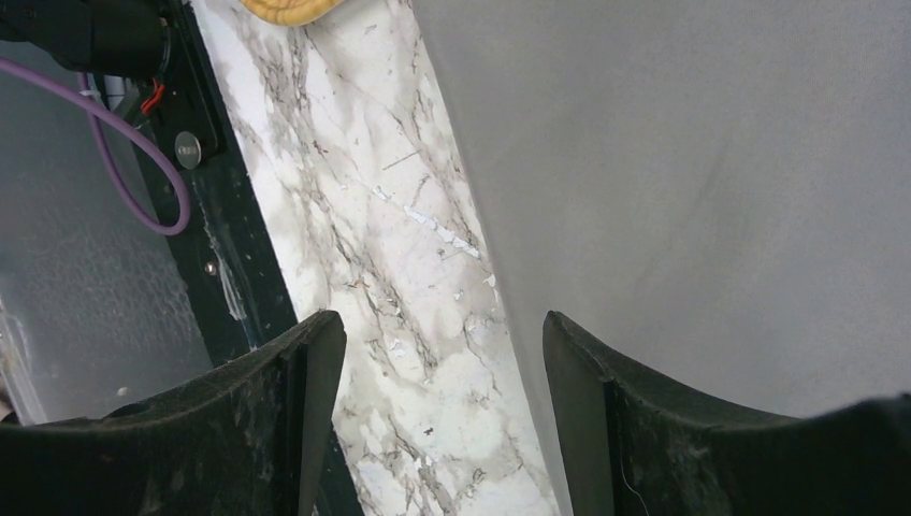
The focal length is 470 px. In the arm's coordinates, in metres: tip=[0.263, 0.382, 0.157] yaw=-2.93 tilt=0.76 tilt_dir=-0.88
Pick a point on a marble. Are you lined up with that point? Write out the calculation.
Marble: pixel (327, 83)
Going straight down, the gripper lands at: (539, 249)
Gap right in the image: about -0.153 m
Gap up in the image: about 0.101 m
Image right, in the arm's axes = (cos(yaw), sin(yaw)) = (cos(-2.93), sin(-2.93)) = (-0.978, -0.210)
Image up, in the arm's axes = (-sin(yaw), cos(yaw)) = (0.210, -0.978)
Move = gap right * image right + gap up * image up = -0.153 * (-0.978, -0.210) + 0.101 * (0.210, -0.978) = (0.171, -0.067) m
New position = tip + move = (0.263, 0.382) + (0.171, -0.067) = (0.434, 0.315) m
Distance to move = sqrt(0.171^2 + (-0.067)^2) = 0.184 m
Lined up (within 0.02 m)? 0.184 >= 0.02, so no
